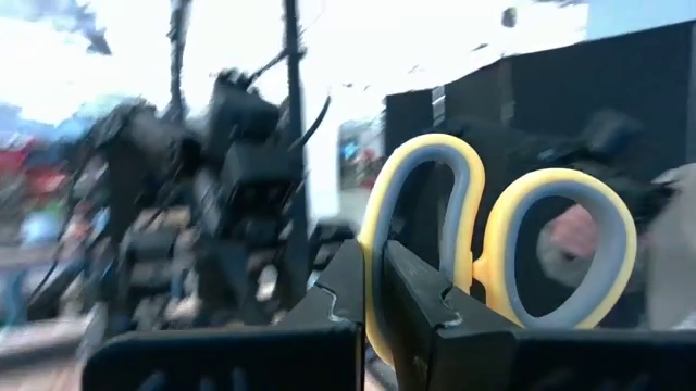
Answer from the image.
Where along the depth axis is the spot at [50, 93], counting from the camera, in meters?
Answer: 3.691 m.
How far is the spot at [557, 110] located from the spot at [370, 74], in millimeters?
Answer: 2295 mm.
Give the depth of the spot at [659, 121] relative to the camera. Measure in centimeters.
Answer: 164.1 cm.
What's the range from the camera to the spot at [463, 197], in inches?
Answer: 4.2 in.
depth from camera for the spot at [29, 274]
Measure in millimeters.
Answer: 1433 mm.
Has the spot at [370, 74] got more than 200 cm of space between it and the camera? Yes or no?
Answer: Yes.
